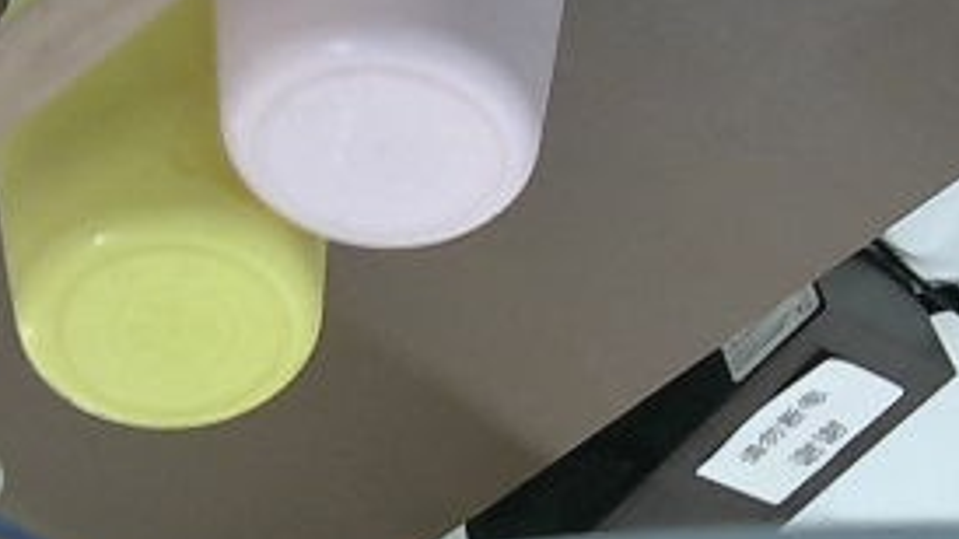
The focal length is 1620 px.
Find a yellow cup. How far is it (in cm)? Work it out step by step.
Location: (162, 288)
Edge pixels: (12, 295), (248, 188)
Apparent span = √((248 − 12)² + (295 − 188)²) = 259 px
True span ≈ 4.9 cm
Distance from the camera = focal length × true span / apparent span = 1620 × 4.9 / 259 = 30.6 cm
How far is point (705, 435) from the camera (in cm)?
65.9
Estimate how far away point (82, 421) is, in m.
0.538
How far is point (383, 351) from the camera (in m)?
0.544
